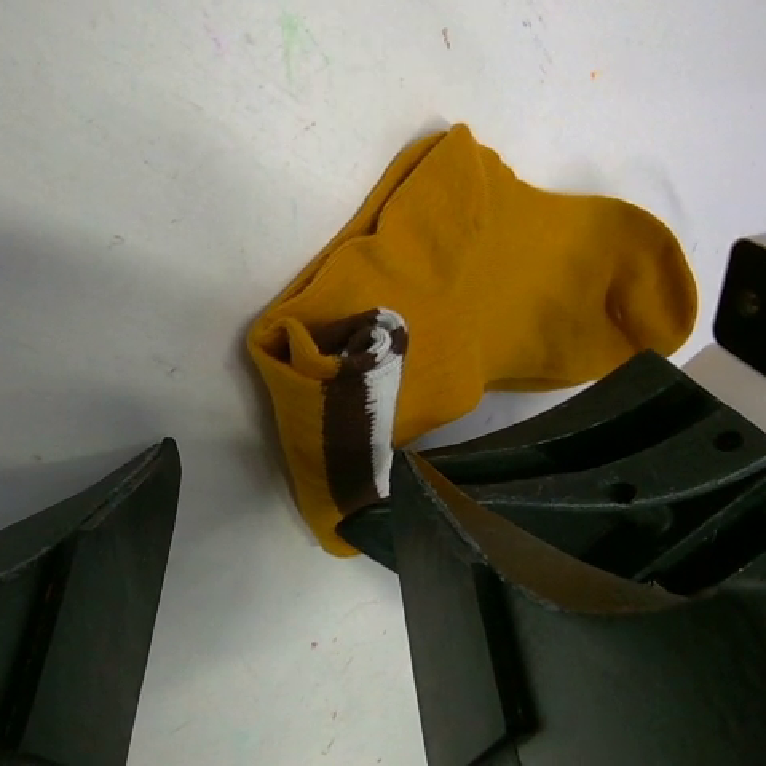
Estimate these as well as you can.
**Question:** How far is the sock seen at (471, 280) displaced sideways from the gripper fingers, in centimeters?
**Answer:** 6.2 centimeters to the right

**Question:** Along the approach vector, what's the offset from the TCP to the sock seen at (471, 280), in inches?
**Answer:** about 3.4 inches

